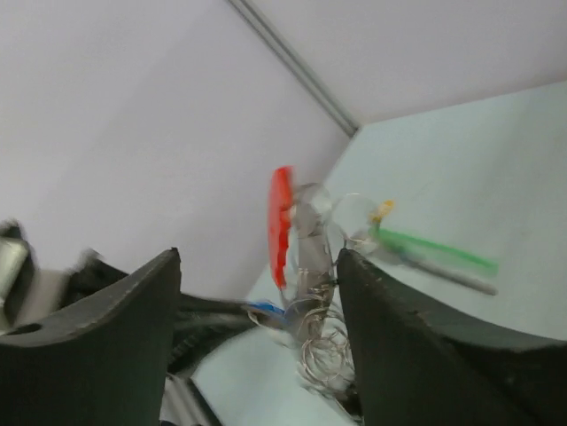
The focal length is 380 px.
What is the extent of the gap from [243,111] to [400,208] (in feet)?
1.39

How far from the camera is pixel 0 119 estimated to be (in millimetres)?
643

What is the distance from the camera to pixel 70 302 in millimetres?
236

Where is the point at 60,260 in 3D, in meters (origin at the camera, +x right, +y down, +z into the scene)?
(-0.429, 0.091, 0.704)

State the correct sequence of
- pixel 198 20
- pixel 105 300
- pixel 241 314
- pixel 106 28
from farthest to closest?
pixel 198 20
pixel 106 28
pixel 241 314
pixel 105 300

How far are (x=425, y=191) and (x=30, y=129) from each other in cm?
70.6

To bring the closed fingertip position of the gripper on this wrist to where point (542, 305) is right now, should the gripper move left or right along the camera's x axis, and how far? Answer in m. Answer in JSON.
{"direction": "right", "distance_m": 0.273}

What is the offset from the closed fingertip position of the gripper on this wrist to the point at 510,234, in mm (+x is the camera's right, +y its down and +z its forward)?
(287, 9, 331)

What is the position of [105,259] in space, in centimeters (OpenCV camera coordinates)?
(-35.8, 9.4, 74.4)

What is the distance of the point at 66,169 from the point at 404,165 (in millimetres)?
641

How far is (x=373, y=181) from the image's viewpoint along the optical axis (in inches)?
30.19

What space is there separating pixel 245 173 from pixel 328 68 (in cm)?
30.1

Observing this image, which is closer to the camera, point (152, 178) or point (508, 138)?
point (508, 138)

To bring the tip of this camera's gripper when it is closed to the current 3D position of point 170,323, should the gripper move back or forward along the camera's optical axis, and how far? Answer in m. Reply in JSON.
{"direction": "back", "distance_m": 0.021}

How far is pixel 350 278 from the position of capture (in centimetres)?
13.2

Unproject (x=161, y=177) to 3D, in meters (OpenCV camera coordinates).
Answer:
(-0.257, -0.074, 0.789)

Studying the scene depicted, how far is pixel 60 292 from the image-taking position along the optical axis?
0.771ft

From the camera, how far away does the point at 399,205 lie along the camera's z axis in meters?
0.66

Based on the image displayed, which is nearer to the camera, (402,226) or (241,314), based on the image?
(241,314)

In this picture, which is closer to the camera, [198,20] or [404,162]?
[404,162]

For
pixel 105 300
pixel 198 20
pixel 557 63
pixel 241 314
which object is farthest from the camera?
pixel 198 20

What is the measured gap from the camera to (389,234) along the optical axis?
63.3 centimetres

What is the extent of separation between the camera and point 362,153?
34.30 inches

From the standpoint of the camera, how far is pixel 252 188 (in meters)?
0.90

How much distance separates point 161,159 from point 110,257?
0.745ft

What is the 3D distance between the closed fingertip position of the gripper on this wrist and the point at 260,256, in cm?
77.0

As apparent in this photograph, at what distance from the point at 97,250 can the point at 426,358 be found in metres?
0.78
